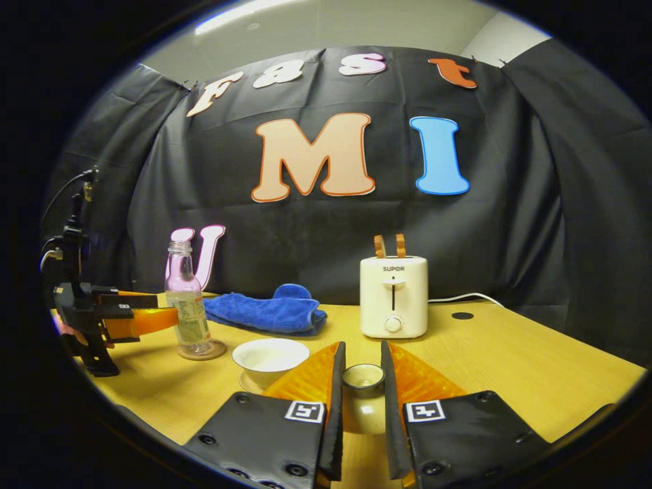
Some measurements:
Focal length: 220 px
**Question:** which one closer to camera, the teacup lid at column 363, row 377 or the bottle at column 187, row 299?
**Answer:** The teacup lid

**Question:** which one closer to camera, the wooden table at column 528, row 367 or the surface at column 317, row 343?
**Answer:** The wooden table at column 528, row 367

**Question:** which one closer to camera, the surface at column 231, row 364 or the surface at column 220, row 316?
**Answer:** The surface at column 231, row 364

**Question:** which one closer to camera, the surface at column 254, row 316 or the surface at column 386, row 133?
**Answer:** The surface at column 254, row 316

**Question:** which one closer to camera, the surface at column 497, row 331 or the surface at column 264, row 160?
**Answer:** The surface at column 497, row 331

